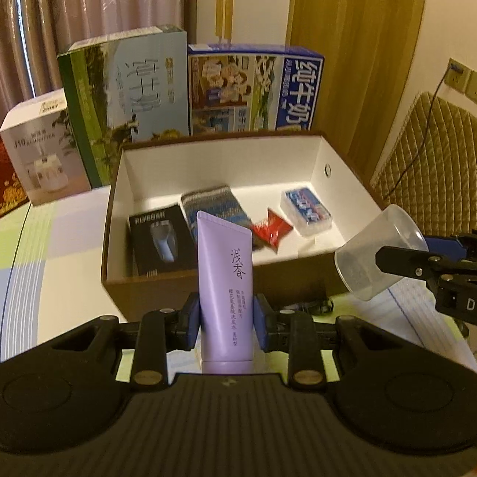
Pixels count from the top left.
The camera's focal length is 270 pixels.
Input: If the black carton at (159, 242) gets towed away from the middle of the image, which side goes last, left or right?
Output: right
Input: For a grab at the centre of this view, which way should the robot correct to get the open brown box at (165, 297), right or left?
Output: left
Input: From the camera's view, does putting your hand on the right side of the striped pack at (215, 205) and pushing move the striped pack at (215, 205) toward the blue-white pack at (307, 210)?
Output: no
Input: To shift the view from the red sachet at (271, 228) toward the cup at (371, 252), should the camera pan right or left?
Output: right
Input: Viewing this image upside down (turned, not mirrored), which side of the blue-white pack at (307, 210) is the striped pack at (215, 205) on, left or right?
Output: right
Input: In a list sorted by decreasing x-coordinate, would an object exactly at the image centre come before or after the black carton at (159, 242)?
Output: before
